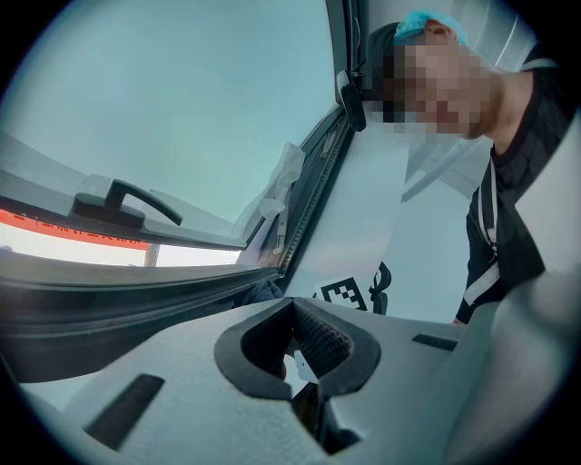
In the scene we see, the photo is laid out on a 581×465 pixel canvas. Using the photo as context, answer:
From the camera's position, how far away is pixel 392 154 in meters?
0.47

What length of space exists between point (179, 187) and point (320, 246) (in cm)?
44.2

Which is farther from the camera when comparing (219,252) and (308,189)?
(308,189)

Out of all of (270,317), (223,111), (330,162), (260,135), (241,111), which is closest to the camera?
(270,317)

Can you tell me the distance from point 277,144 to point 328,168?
19.7 centimetres

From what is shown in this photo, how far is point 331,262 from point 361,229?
0.516 feet

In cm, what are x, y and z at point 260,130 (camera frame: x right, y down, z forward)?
(-8.3, -26.7, 31.5)

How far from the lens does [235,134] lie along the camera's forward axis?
268mm

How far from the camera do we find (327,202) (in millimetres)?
501

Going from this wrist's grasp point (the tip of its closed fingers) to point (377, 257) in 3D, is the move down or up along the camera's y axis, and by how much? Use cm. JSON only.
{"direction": "down", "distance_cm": 4.3}

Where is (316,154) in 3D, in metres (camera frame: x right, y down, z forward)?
(0.100, -0.300, 0.504)

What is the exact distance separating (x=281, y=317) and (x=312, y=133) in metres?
0.63

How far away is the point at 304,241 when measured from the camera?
0.49 metres

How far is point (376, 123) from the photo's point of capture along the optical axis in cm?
51.1

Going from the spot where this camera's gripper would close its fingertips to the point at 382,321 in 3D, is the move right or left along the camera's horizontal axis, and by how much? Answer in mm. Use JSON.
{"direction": "right", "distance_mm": 45}

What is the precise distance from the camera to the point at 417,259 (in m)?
0.43

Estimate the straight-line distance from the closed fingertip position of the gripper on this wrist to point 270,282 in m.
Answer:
0.17

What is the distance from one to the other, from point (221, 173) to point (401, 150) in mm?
711

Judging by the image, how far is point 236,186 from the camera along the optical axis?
357 mm

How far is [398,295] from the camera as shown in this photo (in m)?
0.43

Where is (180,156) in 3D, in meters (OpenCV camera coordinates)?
(-0.207, -0.136, 0.196)

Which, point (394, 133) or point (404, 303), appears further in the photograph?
point (394, 133)

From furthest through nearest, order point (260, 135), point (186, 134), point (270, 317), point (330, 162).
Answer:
point (330, 162) > point (260, 135) > point (186, 134) > point (270, 317)

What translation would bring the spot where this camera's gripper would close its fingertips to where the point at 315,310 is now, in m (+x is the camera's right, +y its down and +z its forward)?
(0.008, 0.001, -0.026)

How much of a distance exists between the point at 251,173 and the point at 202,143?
168mm

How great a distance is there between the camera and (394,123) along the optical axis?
19.16 inches
